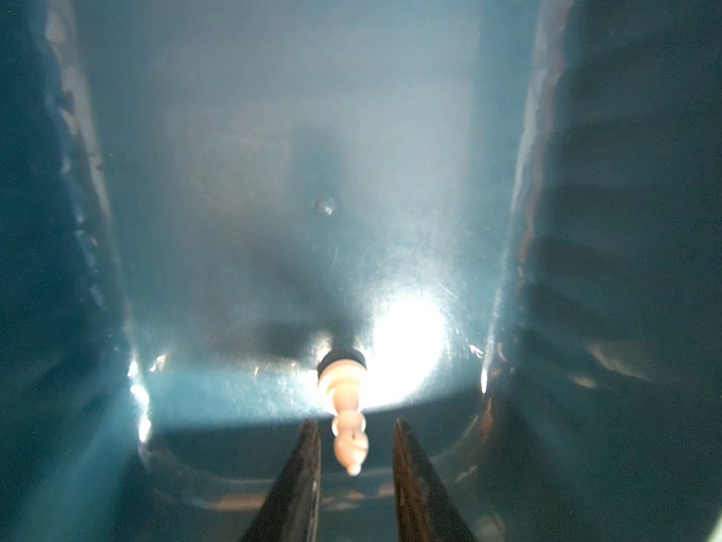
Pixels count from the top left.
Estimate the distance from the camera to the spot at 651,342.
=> 0.073 m
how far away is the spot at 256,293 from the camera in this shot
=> 0.102 m
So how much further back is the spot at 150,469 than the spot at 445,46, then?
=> 0.025 m
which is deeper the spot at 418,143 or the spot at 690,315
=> the spot at 418,143
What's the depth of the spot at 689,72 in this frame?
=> 0.063 m
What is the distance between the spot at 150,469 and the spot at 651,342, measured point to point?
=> 0.159 m
